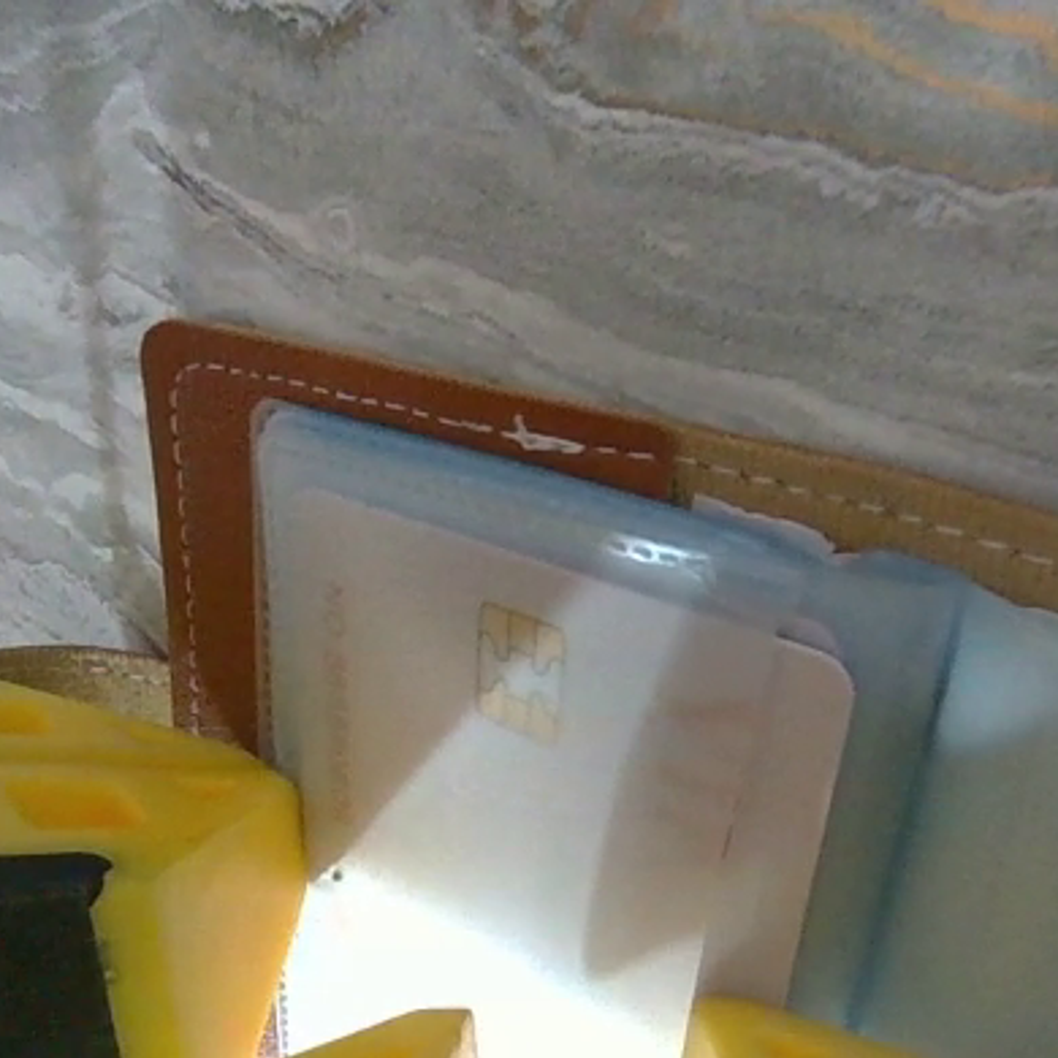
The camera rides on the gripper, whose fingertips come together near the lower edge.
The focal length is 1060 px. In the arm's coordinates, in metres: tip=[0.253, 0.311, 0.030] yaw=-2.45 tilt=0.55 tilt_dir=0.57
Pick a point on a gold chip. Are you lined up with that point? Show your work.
Gold chip: pixel (522, 665)
Spot straight below the gripper: (611, 1021)
Gap right in the image ≈ -0.009 m
Gap up in the image ≈ 0.033 m
Image right, in the arm's axes = (cos(yaw), sin(yaw)) = (cos(-2.45), sin(-2.45)) = (-0.770, -0.638)
Image up, in the arm's axes = (-sin(yaw), cos(yaw)) = (0.638, -0.770)
Move = gap right · image right + gap up · image up = -0.009 · (-0.770, -0.638) + 0.033 · (0.638, -0.770) = (0.028, -0.020) m
Goal = tip + move = (0.253, 0.311) + (0.028, -0.020) = (0.281, 0.291) m
Length of the move = √(0.028² + (-0.020)²) = 0.034 m
Lined up (within 0.02 m)? 0.034 ≥ 0.02, so no
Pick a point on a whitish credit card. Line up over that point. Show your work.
Whitish credit card: pixel (516, 785)
Spot straight below the gripper: (611, 1021)
Gap right in the image ≈ -0.010 m
Gap up in the image ≈ 0.023 m
Image right, in the arm's axes = (cos(yaw), sin(yaw)) = (cos(-2.45), sin(-2.45)) = (-0.770, -0.638)
Image up, in the arm's axes = (-sin(yaw), cos(yaw)) = (0.638, -0.770)
Move = gap right · image right + gap up · image up = -0.010 · (-0.770, -0.638) + 0.023 · (0.638, -0.770) = (0.022, -0.011) m
Goal = tip + move = (0.253, 0.311) + (0.022, -0.011) = (0.275, 0.300) m
Length of the move = √(0.022² + (-0.011)²) = 0.025 m
Lined up before moving (within 0.02 m)? 0.025 ≥ 0.02, so no
